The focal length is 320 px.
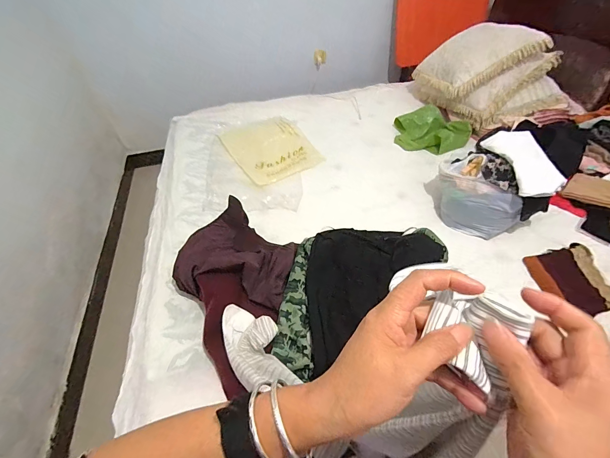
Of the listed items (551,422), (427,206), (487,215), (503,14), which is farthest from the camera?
(503,14)

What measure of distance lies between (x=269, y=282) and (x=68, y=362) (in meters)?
1.019

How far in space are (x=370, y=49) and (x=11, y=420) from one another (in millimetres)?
2868

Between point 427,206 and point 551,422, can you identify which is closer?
point 551,422

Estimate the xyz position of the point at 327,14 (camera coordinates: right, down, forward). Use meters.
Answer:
(0.171, -1.634, 2.410)

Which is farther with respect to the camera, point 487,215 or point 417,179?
point 417,179

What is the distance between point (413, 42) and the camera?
2.205m

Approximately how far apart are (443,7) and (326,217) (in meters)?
1.787

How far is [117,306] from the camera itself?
5.279ft

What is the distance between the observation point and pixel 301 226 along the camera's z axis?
1210 millimetres

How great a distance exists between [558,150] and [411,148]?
55.9 centimetres

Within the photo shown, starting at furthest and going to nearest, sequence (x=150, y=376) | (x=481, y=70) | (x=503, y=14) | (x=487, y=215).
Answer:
(x=503, y=14), (x=481, y=70), (x=487, y=215), (x=150, y=376)

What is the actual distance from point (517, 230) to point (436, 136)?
1.893ft

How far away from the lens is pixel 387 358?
8.29 inches

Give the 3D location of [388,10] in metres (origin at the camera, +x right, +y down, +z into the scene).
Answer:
(0.592, -1.555, 2.252)

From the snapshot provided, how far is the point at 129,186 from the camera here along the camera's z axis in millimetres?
2249

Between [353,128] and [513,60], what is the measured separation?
74.3cm

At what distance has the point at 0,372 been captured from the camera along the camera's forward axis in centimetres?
100.4

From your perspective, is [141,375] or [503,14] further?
[503,14]

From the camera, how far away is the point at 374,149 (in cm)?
147.7

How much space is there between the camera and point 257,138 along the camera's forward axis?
1.540 metres

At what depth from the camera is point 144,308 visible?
38.67 inches

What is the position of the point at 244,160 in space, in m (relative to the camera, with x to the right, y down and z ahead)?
(-0.279, -0.313, 1.458)
